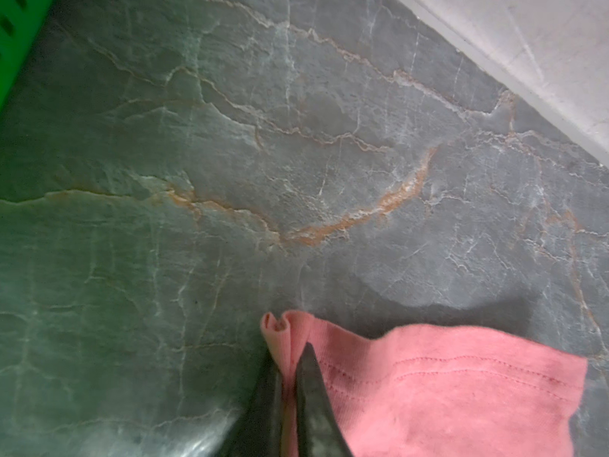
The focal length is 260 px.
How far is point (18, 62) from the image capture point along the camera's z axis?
0.227 feet

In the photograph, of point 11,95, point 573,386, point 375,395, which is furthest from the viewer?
point 573,386

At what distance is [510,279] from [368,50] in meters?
0.121

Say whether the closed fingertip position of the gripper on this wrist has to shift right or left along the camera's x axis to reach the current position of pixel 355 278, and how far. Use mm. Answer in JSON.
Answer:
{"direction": "right", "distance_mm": 27}

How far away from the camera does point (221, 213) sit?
3.54 inches

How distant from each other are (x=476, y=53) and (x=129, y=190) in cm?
16.3

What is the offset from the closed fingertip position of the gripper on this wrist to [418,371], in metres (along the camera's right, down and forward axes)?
(0.053, 0.008, 0.016)

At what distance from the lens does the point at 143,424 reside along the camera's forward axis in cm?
8.2

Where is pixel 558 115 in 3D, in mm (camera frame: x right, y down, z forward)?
(136, -57, 143)

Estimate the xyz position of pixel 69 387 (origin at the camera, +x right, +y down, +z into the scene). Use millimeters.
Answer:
(-72, 46, 76)

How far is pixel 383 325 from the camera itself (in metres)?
0.109

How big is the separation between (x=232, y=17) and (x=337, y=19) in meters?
0.043

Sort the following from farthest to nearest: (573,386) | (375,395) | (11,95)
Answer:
(573,386)
(375,395)
(11,95)

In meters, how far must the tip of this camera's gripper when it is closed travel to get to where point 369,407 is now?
0.036

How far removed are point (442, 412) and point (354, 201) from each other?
93mm

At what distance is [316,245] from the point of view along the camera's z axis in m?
0.101

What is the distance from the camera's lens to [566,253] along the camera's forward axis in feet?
0.468

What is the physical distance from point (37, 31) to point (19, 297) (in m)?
0.076

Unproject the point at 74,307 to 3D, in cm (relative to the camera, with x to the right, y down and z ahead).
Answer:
(-7.2, 2.3, 7.6)

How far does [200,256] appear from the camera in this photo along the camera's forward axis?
0.088m

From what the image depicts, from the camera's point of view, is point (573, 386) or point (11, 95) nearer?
point (11, 95)

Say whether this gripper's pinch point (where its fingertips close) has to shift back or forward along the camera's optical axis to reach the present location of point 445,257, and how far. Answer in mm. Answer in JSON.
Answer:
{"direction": "forward", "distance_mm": 24}

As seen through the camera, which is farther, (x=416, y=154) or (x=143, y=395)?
(x=416, y=154)

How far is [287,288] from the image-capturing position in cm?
9.7

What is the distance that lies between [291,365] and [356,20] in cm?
12.8

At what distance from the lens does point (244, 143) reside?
0.092 m
